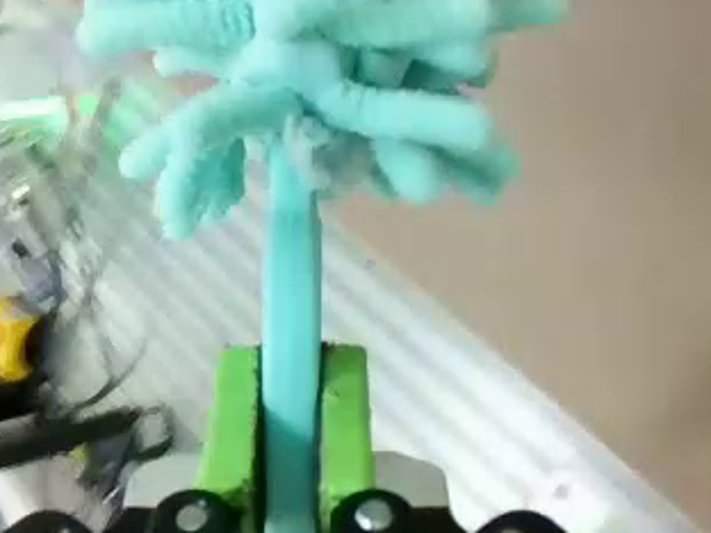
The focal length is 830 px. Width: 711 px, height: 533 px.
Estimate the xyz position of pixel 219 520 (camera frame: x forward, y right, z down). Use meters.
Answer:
(0.104, -0.017, 0.034)

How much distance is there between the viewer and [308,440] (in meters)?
0.133

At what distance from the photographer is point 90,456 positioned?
840mm

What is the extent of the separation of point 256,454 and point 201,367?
669 mm

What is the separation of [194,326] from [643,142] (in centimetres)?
50.6

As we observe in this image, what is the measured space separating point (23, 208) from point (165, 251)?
0.192 meters

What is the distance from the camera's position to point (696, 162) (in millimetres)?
367

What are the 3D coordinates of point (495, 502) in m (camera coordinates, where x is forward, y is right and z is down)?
(0.607, 0.108, 0.179)

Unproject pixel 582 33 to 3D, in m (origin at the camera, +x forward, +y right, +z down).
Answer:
(0.391, 0.115, -0.114)

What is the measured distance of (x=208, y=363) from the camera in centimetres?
77.1

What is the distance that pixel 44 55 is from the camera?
825 millimetres

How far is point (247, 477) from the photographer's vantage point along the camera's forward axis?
0.384 ft

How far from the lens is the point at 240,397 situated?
131 millimetres

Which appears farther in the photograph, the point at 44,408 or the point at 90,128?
the point at 44,408

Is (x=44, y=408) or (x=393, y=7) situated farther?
(x=44, y=408)

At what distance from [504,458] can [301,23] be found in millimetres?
536

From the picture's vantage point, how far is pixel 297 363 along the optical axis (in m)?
0.133

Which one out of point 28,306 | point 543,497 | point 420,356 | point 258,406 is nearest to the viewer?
point 258,406

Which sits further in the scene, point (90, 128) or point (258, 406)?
point (90, 128)

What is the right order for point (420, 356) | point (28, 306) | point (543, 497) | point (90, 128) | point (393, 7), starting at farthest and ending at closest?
point (28, 306)
point (90, 128)
point (420, 356)
point (543, 497)
point (393, 7)

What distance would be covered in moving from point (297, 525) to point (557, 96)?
1.049 ft

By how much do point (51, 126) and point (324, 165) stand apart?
2.601 feet

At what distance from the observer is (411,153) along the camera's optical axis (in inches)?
4.62
